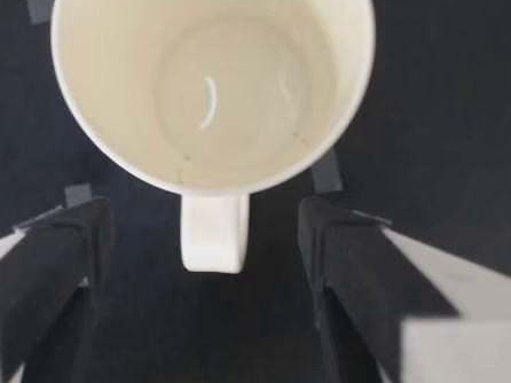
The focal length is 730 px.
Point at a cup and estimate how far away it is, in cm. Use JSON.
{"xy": [213, 54], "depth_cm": 26.0}
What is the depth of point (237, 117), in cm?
25.8
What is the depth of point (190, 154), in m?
0.26
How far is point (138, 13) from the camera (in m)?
0.22
